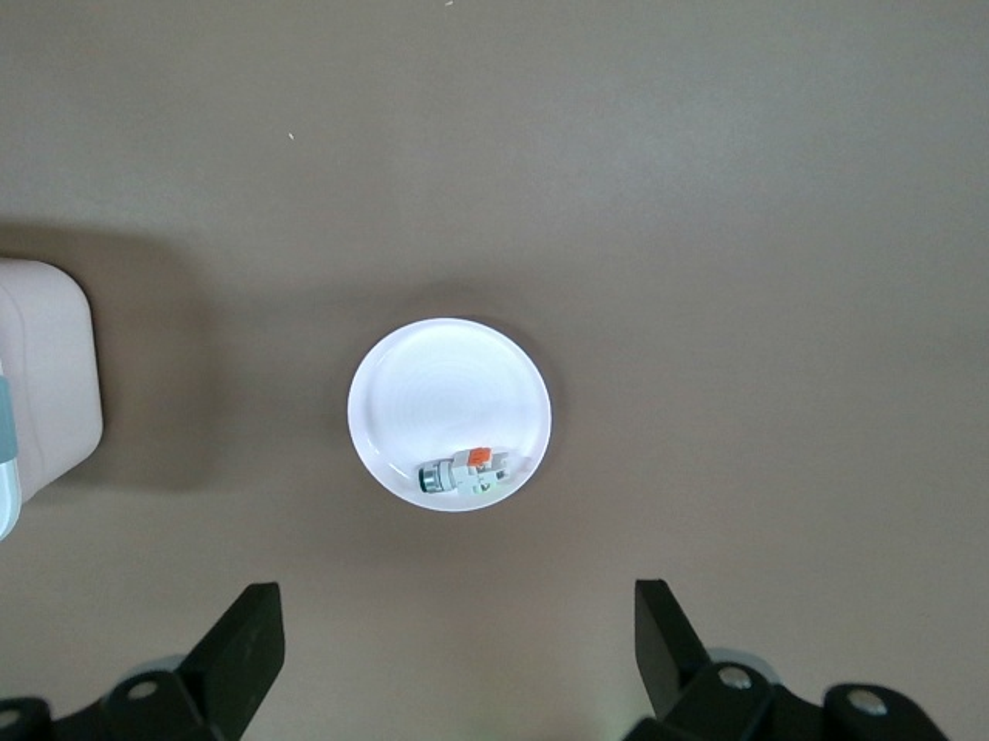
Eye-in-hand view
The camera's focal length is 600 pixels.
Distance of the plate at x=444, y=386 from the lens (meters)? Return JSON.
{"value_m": 0.545}
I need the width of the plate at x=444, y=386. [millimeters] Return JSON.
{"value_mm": 184}
